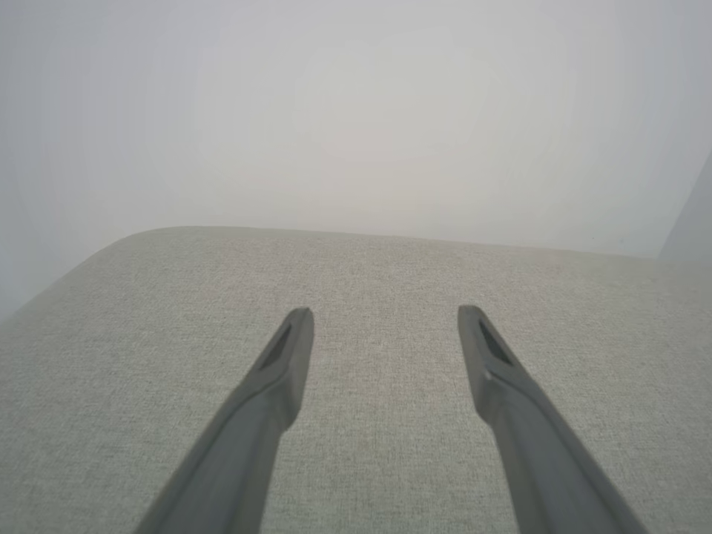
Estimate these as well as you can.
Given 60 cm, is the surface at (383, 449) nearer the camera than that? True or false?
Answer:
True
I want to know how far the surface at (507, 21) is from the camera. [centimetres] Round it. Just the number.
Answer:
53
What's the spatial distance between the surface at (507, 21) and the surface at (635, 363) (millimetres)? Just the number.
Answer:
534
